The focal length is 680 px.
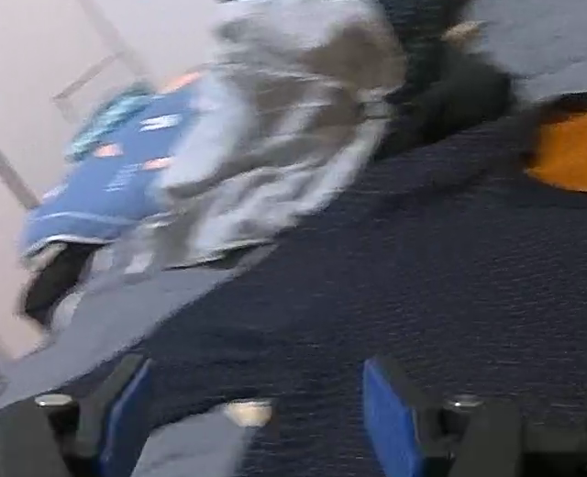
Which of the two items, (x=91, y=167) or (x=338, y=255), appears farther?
(x=91, y=167)

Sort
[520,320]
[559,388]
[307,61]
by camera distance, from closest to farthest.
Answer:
1. [559,388]
2. [520,320]
3. [307,61]

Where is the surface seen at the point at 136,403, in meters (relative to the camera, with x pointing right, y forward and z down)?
(-0.026, 0.108, 0.027)

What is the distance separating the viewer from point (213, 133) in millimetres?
656

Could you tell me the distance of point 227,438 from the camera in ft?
1.41

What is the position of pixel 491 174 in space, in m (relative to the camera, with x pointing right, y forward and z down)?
(0.143, 0.480, -0.045)

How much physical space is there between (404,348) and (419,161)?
0.652ft

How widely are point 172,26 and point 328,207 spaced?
2.03 metres

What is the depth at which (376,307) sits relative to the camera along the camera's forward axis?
0.41 metres

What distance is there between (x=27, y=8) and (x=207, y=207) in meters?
2.00

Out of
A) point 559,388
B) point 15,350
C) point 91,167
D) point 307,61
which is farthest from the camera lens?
point 15,350

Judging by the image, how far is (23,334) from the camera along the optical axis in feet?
6.66

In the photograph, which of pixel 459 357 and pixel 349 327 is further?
pixel 349 327

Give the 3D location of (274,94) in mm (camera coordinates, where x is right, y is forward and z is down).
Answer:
(-16, 593, -127)

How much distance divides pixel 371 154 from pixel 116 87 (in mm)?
2115

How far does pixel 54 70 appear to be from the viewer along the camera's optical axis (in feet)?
7.59

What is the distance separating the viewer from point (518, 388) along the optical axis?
1.004 ft

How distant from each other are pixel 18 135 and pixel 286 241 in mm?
1834

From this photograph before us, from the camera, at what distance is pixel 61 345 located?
74.2 centimetres

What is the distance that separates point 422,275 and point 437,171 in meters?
0.12

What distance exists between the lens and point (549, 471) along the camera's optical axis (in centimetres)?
8.5

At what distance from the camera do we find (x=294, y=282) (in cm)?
51.9

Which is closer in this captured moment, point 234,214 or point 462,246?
point 462,246
